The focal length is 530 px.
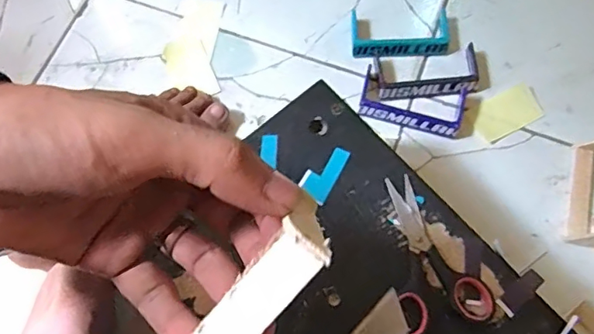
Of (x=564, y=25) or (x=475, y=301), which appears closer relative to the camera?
(x=475, y=301)

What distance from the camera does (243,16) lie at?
614mm

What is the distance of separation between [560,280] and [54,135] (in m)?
0.474

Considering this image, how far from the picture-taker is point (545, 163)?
542 millimetres

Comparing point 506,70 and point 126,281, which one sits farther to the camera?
point 506,70

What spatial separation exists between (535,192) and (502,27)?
19.5cm

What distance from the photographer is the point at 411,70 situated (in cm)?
58.9

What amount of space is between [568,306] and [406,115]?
0.235 metres

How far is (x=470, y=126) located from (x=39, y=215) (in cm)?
45.6

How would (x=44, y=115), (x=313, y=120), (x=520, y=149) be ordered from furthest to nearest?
(x=520, y=149) → (x=313, y=120) → (x=44, y=115)

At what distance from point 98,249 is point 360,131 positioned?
0.794 ft

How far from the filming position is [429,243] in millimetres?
383

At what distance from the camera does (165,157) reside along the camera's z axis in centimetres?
18.1

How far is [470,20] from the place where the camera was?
1.973 ft

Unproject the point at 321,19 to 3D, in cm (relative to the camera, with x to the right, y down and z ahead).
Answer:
(2.8, -17.1, 61.0)

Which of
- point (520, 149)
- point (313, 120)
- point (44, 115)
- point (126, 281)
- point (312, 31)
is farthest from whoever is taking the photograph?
point (312, 31)

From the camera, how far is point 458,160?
54.6 cm

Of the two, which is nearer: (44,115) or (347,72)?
(44,115)

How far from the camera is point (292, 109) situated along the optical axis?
1.402ft

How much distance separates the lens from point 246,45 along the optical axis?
0.600 metres

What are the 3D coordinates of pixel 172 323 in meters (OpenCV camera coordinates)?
(-0.051, 0.064, 0.215)

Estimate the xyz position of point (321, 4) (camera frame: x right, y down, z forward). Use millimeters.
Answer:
(29, -191, 616)
